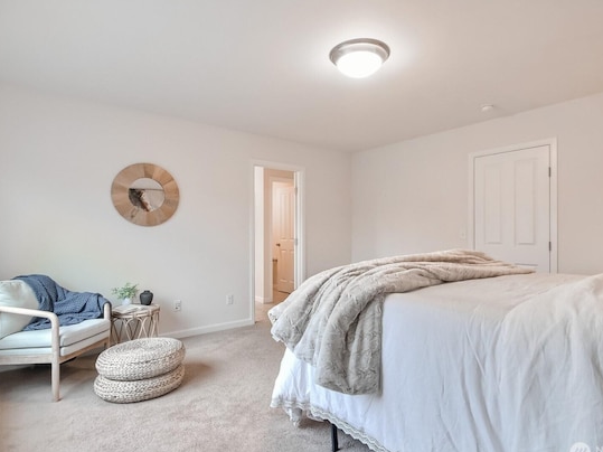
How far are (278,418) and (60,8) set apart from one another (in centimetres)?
263

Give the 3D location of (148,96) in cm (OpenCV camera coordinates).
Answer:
(-139, -118, 319)

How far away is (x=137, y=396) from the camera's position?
88.9 inches

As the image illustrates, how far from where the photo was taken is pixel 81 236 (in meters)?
3.26

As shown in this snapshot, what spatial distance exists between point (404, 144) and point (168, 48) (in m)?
3.25

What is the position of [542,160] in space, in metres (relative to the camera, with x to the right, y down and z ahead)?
(2.42, -0.66, 3.34)

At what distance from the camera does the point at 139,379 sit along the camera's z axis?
2289 millimetres

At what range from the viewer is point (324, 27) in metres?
2.05

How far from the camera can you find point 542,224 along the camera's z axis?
335 centimetres

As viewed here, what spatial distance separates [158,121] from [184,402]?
2776mm

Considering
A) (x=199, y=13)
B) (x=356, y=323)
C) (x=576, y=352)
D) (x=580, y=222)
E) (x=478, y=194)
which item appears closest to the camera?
(x=576, y=352)

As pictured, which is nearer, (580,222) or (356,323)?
(356,323)

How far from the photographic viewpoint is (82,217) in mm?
3273

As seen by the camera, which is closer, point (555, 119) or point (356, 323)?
point (356, 323)

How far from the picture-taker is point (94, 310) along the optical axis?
2.86m

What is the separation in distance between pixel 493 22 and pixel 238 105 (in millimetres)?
2230

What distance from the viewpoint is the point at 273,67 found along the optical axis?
8.44ft

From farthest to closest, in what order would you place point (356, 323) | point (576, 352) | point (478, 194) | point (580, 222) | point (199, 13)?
point (478, 194)
point (580, 222)
point (199, 13)
point (356, 323)
point (576, 352)

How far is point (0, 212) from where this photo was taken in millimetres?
2935

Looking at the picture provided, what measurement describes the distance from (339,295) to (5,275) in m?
3.00

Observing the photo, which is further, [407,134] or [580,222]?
[407,134]

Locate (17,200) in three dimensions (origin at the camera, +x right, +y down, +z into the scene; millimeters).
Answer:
(-2408, -212, 2998)

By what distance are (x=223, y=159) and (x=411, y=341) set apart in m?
3.34
